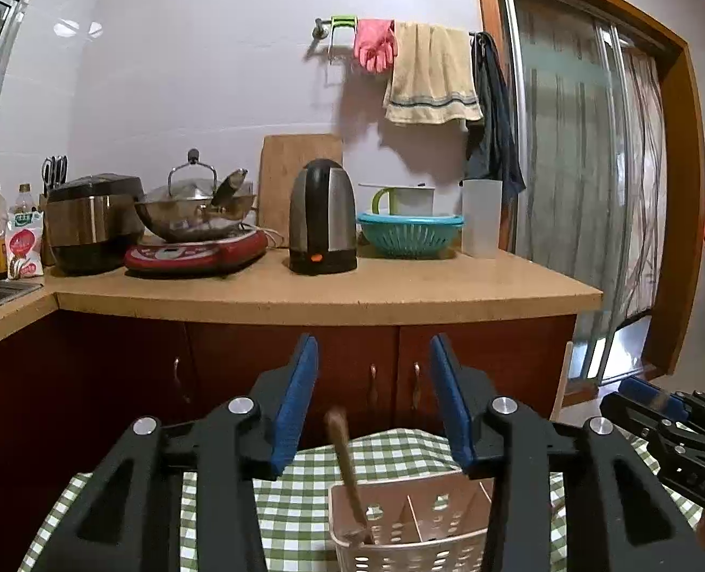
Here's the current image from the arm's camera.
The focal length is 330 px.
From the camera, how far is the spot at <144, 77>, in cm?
roughly 88.8 cm

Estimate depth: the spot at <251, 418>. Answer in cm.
roughly 8.1 cm

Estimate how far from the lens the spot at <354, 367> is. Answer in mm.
roughly 556 mm

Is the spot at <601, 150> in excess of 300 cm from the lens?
no

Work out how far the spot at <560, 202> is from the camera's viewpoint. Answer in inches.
roughly 51.3 in

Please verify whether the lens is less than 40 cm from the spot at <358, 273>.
no

